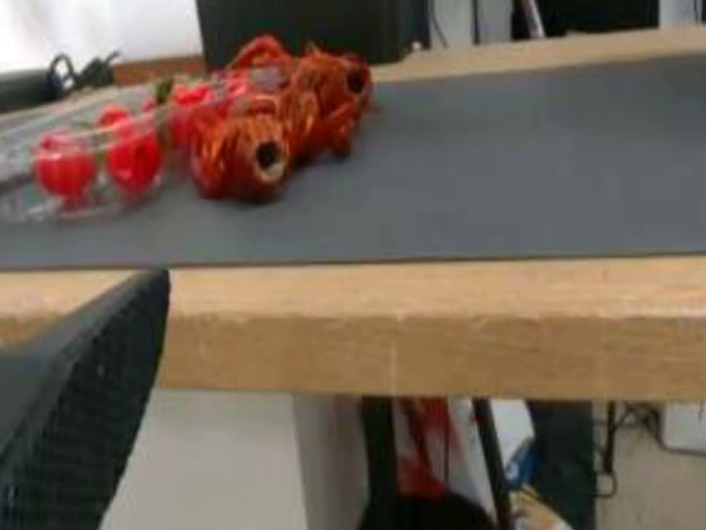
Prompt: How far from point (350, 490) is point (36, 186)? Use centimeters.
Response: I'd say 101.7 centimeters.

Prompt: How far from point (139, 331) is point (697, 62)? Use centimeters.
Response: I'd say 51.0 centimeters.

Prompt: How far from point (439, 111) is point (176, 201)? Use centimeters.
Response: I'd say 20.2 centimeters.

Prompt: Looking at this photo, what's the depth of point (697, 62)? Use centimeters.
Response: Approximately 51.7 centimeters.

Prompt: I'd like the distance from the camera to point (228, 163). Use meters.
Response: 0.343 meters or so.

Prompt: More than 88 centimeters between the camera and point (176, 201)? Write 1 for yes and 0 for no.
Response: 0

